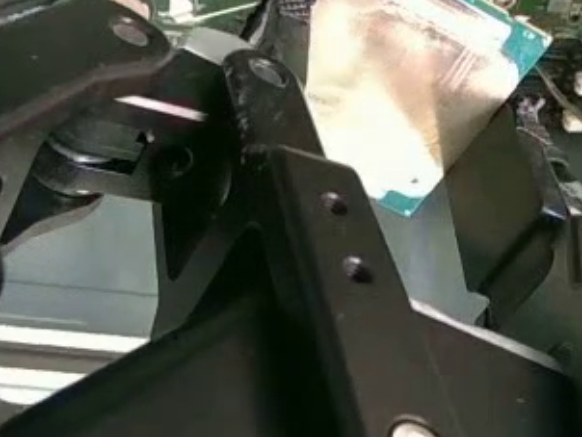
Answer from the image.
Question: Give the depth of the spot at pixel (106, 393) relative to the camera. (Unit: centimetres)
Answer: About 6.6 centimetres

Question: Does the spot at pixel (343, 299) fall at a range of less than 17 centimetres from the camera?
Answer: Yes

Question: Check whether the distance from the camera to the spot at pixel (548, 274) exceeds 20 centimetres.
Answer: No

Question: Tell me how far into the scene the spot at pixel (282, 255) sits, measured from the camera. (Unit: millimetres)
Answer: About 82 millimetres

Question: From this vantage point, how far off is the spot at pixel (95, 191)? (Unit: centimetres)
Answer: About 10.5 centimetres

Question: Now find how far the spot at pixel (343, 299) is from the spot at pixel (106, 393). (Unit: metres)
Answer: About 0.023 metres

